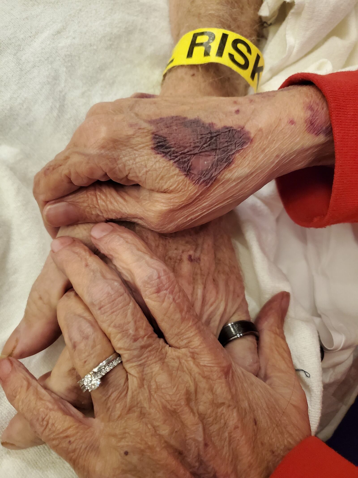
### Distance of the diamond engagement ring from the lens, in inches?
About 7.8 inches

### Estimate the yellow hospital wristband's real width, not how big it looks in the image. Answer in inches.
About 0.8 inches

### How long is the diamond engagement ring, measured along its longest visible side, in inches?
About 0.9 inches

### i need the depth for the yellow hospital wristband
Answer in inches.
About 10.9 inches

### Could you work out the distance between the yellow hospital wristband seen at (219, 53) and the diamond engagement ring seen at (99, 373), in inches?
About 8.0 inches

